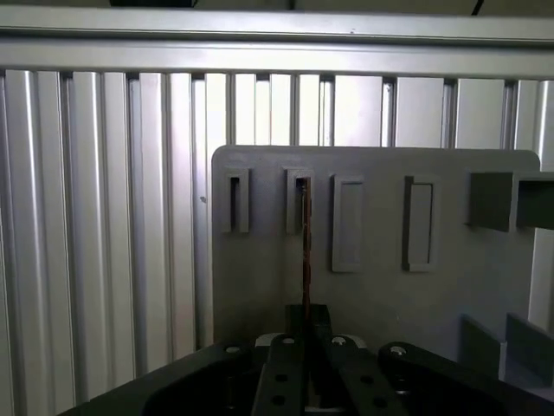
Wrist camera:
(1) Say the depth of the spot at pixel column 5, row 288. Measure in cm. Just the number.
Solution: 21.4
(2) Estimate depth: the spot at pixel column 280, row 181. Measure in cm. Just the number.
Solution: 20.5
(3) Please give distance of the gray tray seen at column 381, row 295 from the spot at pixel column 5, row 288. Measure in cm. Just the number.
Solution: 23.8
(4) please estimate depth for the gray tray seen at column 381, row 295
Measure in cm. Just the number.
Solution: 21.6
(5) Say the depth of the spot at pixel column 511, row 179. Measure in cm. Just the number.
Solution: 17.6
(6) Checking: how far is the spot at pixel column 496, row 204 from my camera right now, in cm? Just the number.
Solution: 18.7
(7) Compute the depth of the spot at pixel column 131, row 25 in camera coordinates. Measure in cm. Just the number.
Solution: 20.1
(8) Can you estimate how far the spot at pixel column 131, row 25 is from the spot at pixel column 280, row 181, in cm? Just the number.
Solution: 12.8
